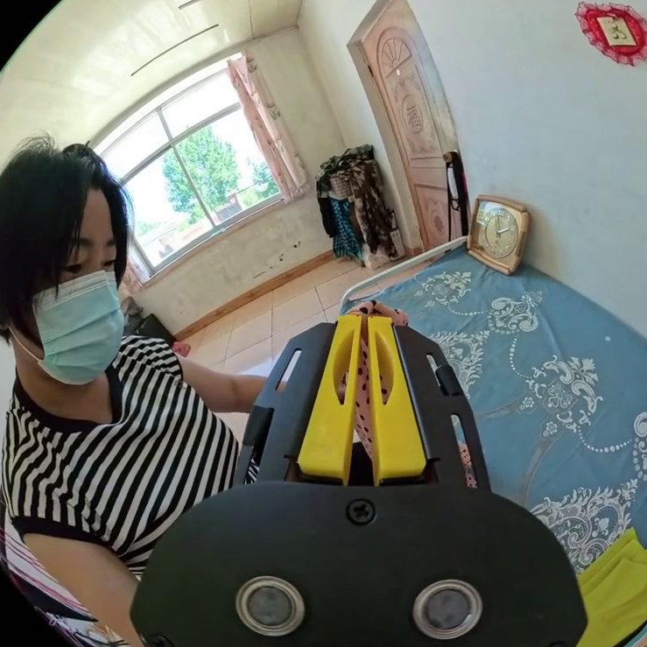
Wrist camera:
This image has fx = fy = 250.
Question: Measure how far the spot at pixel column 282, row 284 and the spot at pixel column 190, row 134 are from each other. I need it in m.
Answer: I'd say 2.348 m.

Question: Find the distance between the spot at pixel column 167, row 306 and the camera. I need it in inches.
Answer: Around 121.9 in.

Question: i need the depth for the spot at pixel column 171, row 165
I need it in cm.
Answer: Close to 246.7 cm.

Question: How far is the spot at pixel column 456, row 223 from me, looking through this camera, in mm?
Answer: The spot at pixel column 456, row 223 sits about 1258 mm away.

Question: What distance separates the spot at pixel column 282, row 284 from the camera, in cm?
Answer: It's about 318.3 cm away.

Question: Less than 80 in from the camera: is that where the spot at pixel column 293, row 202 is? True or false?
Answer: false

